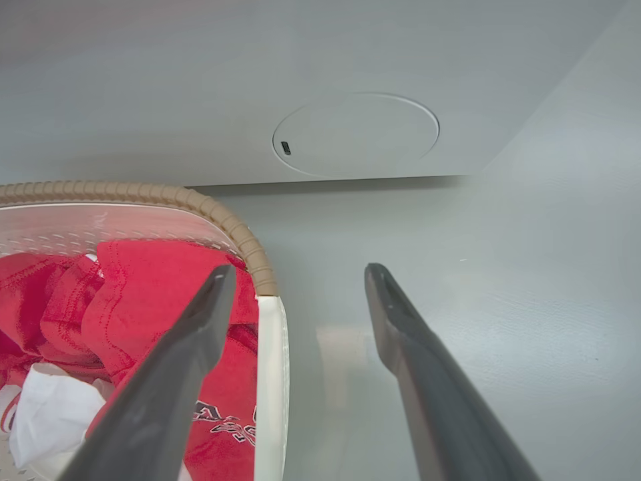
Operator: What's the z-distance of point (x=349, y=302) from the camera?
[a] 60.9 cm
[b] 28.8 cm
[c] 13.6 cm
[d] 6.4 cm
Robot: b
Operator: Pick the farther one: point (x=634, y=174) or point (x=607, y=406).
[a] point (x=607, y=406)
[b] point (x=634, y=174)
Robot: b
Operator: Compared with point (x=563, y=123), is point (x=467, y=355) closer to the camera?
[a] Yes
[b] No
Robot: a
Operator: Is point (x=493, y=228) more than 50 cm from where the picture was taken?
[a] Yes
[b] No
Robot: b
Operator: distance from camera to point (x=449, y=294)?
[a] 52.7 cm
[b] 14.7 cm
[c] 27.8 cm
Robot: c
